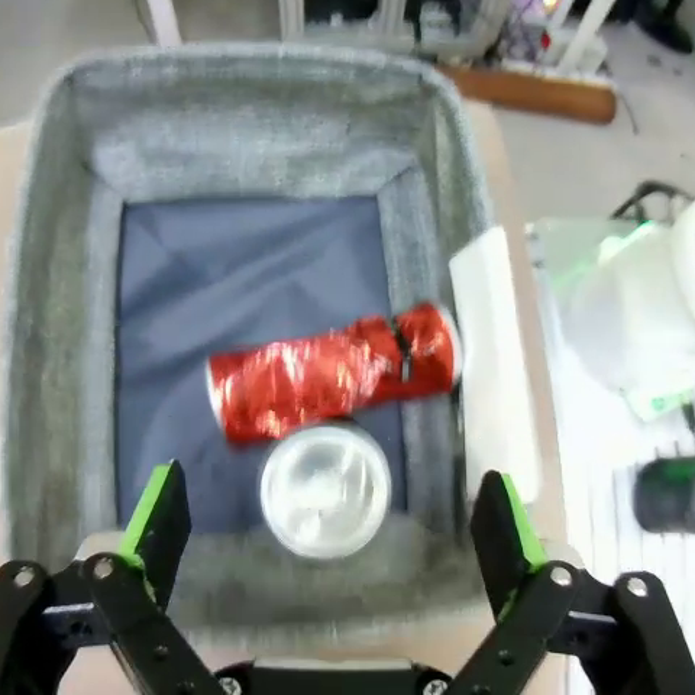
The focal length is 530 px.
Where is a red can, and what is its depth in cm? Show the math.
Pixel: (332, 377)
Opposite edges: (212, 405), (458, 344)
Size in pixels = √((458 − 212)² + (405 − 344)²) = 253 px
True size ≈ 12.5 cm
Depth = focal length × true size ÷ size in pixels = 530 × 12.5 ÷ 253 = 26.2 cm
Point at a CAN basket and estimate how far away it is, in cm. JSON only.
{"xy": [64, 291], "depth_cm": 27.0}
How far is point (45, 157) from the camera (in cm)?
23.6
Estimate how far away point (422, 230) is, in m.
0.303
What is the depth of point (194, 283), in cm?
31.9
